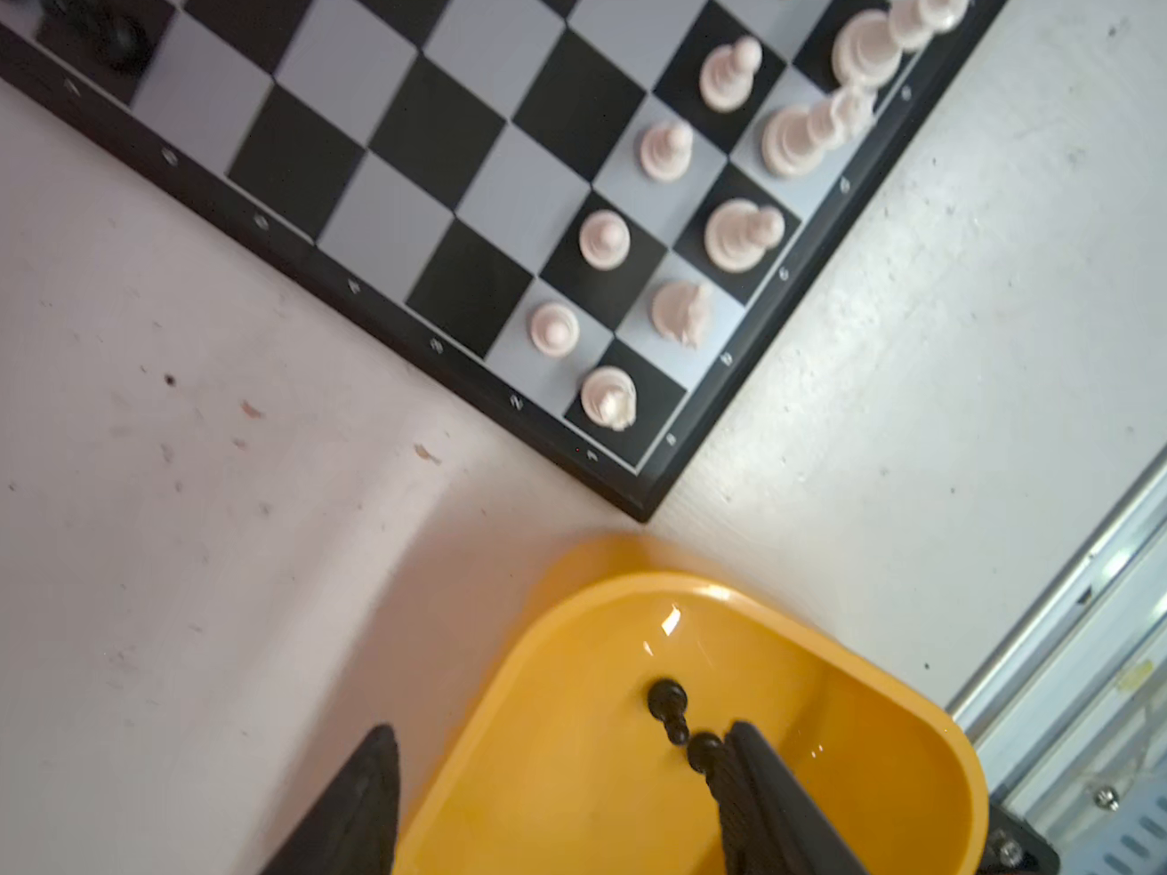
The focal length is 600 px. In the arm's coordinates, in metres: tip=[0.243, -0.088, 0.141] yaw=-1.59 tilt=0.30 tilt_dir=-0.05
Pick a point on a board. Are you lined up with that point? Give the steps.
Board: pixel (405, 84)
Spot straight below the gripper: (544, 508)
Offset right in the picture: about -0.043 m
Offset up in the picture: about 0.133 m
Picture right, in the arm's axes = (cos(yaw), sin(yaw)) = (cos(-1.59), sin(-1.59)) = (-0.019, -1.000)
Picture up, in the arm's axes = (-sin(yaw), cos(yaw)) = (1.000, -0.019)
Move = offset right * picture right + offset up * picture up = -0.043 * (-0.019, -1.000) + 0.133 * (1.000, -0.019) = (0.134, 0.040) m
Target = tip + move = (0.243, -0.088) + (0.134, 0.040) = (0.377, -0.048) m
Length of the move = sqrt(0.134^2 + 0.040^2) = 0.140 m
Lined up (within 0.02 m)? 0.140 >= 0.02, so no
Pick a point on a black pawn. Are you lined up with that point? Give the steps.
Black pawn: pixel (115, 36)
Spot straight below the gripper: (544, 508)
Offset right in the picture: about -0.126 m
Offset up in the picture: about 0.142 m
Picture right, in the arm's axes = (cos(yaw), sin(yaw)) = (cos(-1.59), sin(-1.59)) = (-0.019, -1.000)
Picture up, in the arm's axes = (-sin(yaw), cos(yaw)) = (1.000, -0.019)
Move = offset right * picture right + offset up * picture up = -0.126 * (-0.019, -1.000) + 0.142 * (1.000, -0.019) = (0.144, 0.123) m
Target = tip + move = (0.243, -0.088) + (0.144, 0.123) = (0.387, 0.035) m
Length of the move = sqrt(0.144^2 + 0.123^2) = 0.189 m
Lined up (within 0.02 m)? 0.189 >= 0.02, so no
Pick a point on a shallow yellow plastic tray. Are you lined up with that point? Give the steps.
Shallow yellow plastic tray: pixel (559, 851)
Spot straight below the gripper: (544, 508)
Offset right in the picture: about 0.007 m
Offset up in the picture: about -0.143 m
Picture right, in the arm's axes = (cos(yaw), sin(yaw)) = (cos(-1.59), sin(-1.59)) = (-0.019, -1.000)
Picture up, in the arm's axes = (-sin(yaw), cos(yaw)) = (1.000, -0.019)
Move = offset right * picture right + offset up * picture up = 0.007 * (-0.019, -1.000) + (-0.143) * (1.000, -0.019) = (-0.143, -0.004) m
Target = tip + move = (0.243, -0.088) + (-0.143, -0.004) = (0.100, -0.092) m
Length of the move = sqrt((-0.143)^2 + (-0.004)^2) = 0.143 m
Lined up (within 0.02 m)? 0.143 >= 0.02, so no
